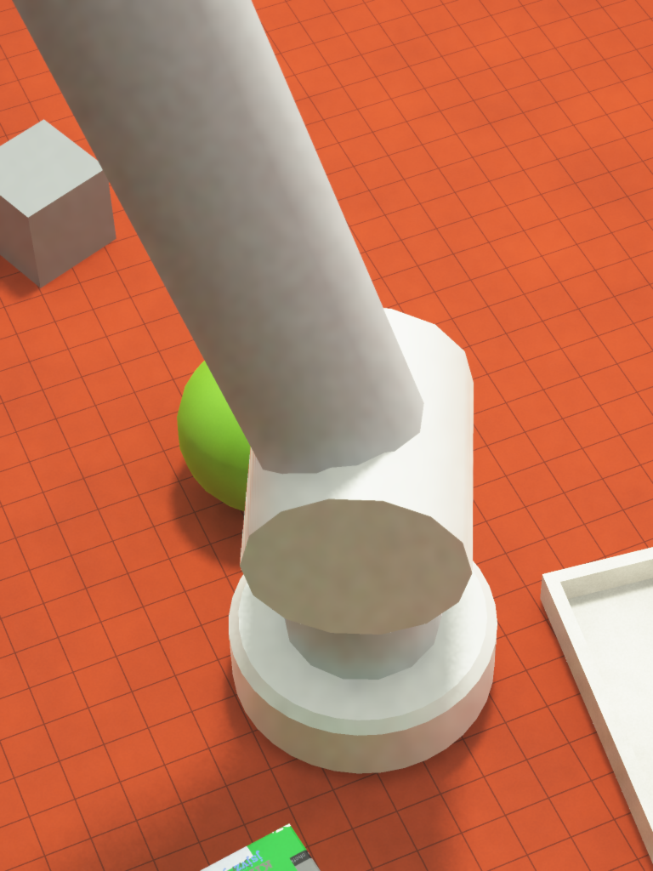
Would you say the surface at (x=313, y=183) lies more than 1000 mm from where the camera is?
(a) Yes
(b) No
Answer: b
From the camera, how far is the surface at (x=281, y=701)?
(a) 797 mm
(b) 119 mm
(c) 423 mm
(d) 224 mm
Answer: a
what depth is the surface at (x=632, y=811) at
(a) 800 mm
(b) 85 mm
(c) 379 mm
(d) 179 mm
Answer: a
Has the block located at (x=51, y=204) got more than 1900 mm of space between it and the camera?
(a) Yes
(b) No
Answer: b
How far back from the surface at (x=217, y=182) is the surface at (x=235, y=510) along the optical axis?
(a) 287 mm
(b) 417 mm
(c) 198 mm
(d) 605 mm
Answer: a
Could you work out the distance between the block located at (x=51, y=204) and the surface at (x=211, y=572)?
(a) 190 mm
(b) 103 mm
(c) 350 mm
(d) 643 mm
Answer: a
